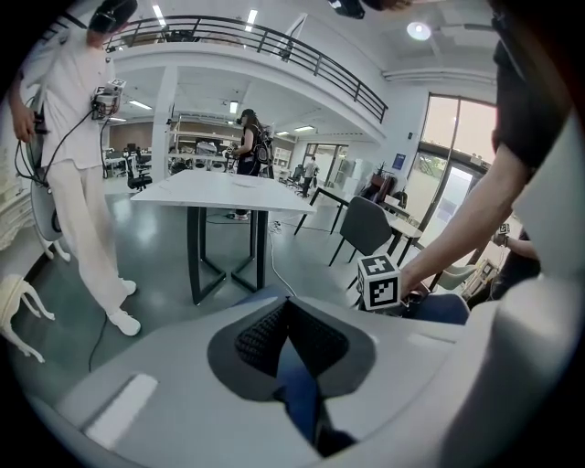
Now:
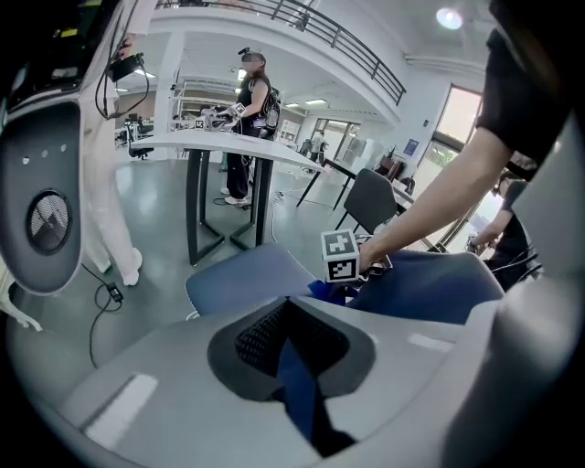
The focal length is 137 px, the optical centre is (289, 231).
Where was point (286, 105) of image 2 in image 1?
[277, 134]
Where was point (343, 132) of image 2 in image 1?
[332, 153]
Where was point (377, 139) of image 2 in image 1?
[366, 158]
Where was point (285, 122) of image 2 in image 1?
[277, 149]
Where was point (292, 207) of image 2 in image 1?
[290, 236]
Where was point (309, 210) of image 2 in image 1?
[307, 237]
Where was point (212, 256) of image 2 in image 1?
[215, 294]
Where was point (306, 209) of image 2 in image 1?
[304, 236]
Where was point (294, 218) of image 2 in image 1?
[293, 247]
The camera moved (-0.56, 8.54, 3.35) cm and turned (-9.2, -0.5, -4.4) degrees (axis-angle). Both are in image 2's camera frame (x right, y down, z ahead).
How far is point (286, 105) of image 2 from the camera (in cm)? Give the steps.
In image 1: (277, 134)
Lens distortion: too large to triangulate
Depth ~ 386.0 cm
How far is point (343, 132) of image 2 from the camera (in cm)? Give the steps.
In image 1: (332, 153)
Lens distortion: too large to triangulate
Depth ~ 409.4 cm
